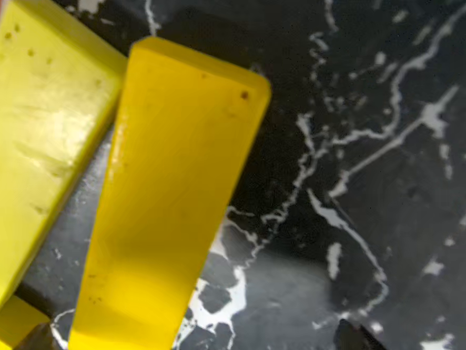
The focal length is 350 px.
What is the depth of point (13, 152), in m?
0.087
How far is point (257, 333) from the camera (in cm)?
11.2
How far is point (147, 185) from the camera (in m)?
0.083
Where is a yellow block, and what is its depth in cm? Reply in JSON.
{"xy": [195, 101], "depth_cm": 7.4}
